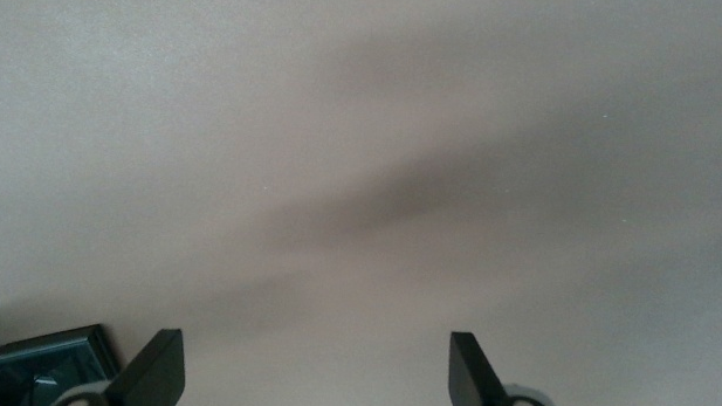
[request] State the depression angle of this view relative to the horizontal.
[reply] 69°
